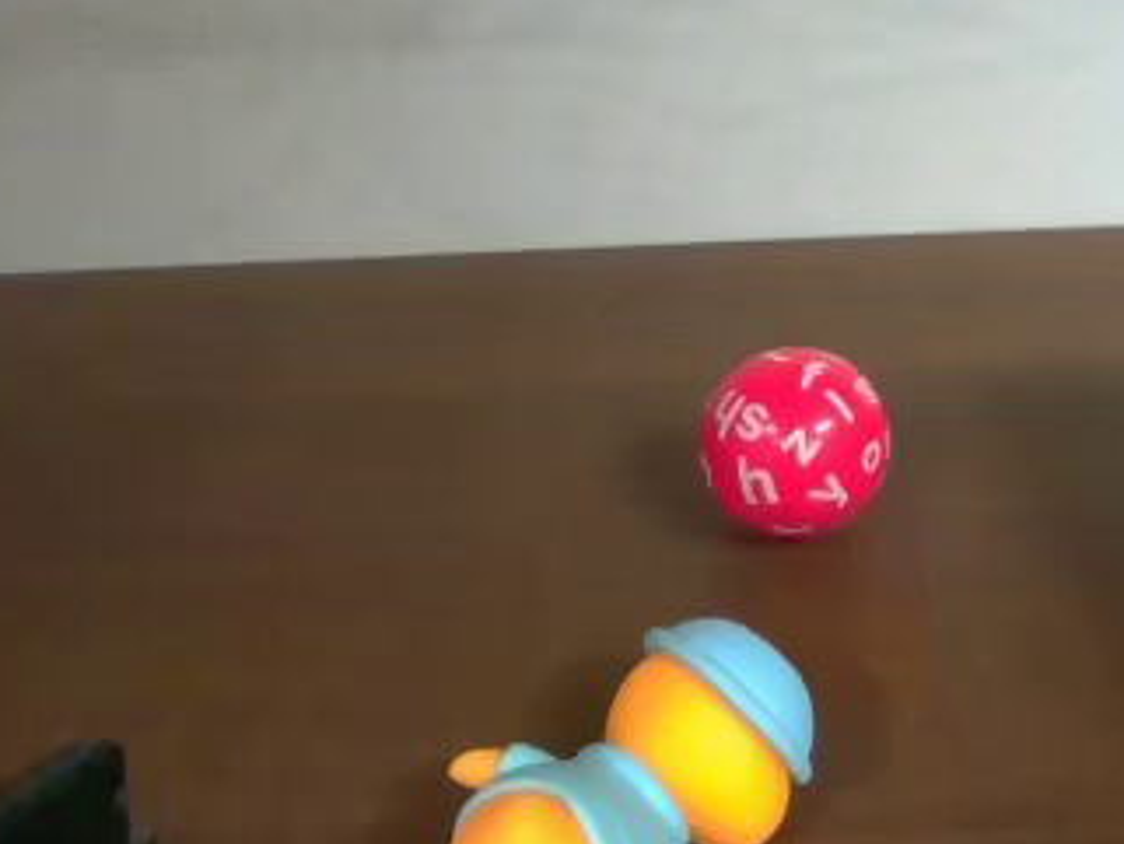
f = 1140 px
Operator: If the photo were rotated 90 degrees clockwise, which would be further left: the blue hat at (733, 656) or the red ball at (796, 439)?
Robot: The blue hat.
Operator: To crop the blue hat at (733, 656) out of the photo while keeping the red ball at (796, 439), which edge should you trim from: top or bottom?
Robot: Bottom.
